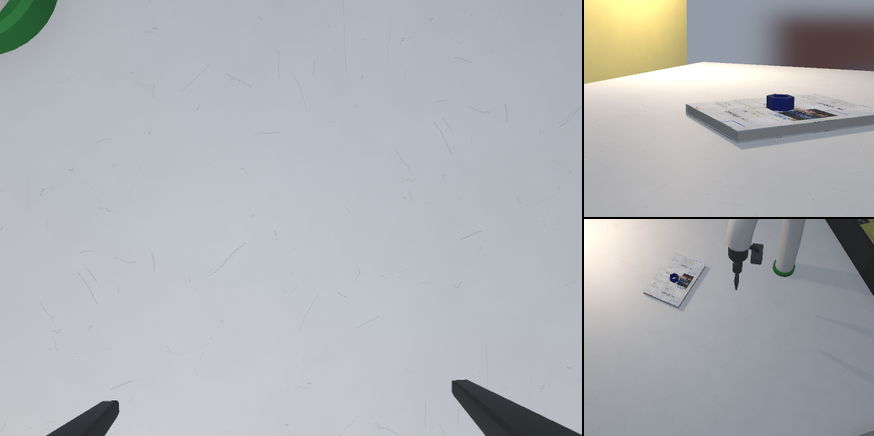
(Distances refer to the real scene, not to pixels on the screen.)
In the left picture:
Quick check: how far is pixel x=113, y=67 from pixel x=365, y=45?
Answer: It comes to 14.6 cm.
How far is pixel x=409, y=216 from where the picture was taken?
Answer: It's about 23.9 cm away.
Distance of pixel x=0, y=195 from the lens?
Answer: The camera is 23.1 cm from pixel x=0, y=195.
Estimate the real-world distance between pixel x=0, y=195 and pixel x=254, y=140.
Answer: It comes to 14.9 cm.
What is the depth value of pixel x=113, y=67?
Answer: 23.0 cm.
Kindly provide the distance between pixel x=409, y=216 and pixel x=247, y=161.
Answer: Approximately 10.1 cm.
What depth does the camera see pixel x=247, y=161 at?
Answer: The depth is 23.4 cm.
